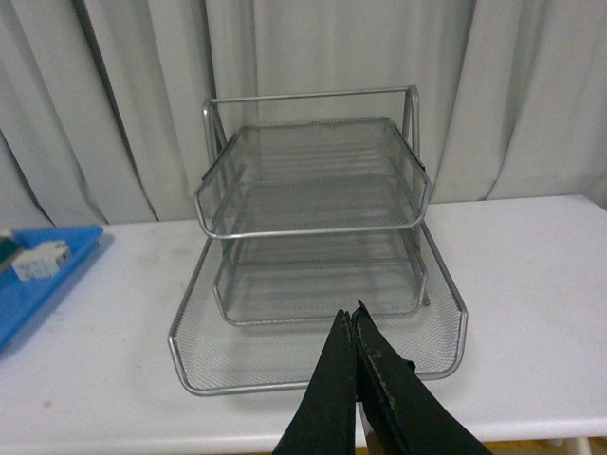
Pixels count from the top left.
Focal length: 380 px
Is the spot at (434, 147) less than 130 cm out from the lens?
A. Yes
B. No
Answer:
A
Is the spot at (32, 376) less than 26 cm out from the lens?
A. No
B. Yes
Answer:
A
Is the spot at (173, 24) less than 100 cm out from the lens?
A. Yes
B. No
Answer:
A
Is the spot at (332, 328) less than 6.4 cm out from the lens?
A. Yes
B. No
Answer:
B
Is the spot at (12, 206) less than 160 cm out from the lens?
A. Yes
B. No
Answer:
A
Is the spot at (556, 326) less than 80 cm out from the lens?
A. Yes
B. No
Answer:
A
